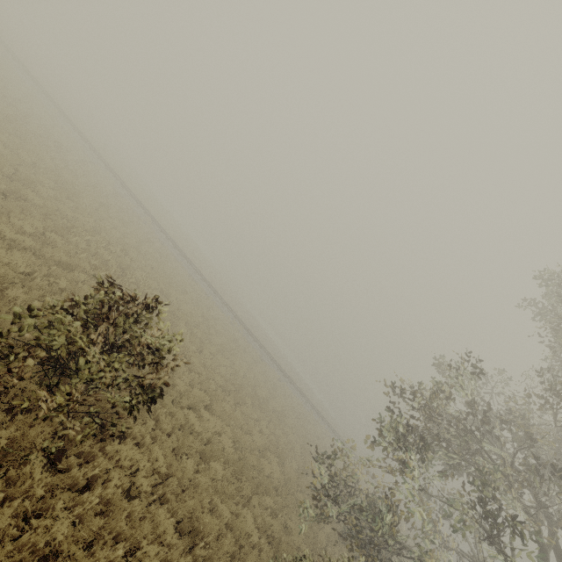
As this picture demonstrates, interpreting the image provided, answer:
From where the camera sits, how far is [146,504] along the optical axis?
593cm

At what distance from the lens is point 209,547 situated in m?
6.74

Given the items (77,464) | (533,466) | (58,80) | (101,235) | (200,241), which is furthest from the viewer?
(200,241)

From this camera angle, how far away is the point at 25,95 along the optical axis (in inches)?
824

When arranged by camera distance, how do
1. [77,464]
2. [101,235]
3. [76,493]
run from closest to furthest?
1. [76,493]
2. [77,464]
3. [101,235]

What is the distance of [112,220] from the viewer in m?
17.7

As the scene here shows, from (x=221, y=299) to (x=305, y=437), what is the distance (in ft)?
51.7

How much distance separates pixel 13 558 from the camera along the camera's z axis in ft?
12.3

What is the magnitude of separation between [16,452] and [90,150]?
3052 cm

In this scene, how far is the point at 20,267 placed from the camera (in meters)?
7.80

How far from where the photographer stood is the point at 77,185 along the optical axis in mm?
17203

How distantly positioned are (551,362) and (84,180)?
29030 mm

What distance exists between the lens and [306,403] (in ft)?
105

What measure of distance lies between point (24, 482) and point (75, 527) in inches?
45.2

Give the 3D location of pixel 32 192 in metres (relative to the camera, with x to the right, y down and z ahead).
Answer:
(-9.83, -3.50, 11.13)

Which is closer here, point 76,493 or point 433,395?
point 76,493

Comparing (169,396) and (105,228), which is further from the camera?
(105,228)

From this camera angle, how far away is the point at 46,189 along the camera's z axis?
41.5 feet

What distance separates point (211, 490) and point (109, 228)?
13970 mm

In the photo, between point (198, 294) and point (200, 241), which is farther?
point (200, 241)

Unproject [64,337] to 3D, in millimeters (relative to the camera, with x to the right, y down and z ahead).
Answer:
(-3710, 971, 4816)
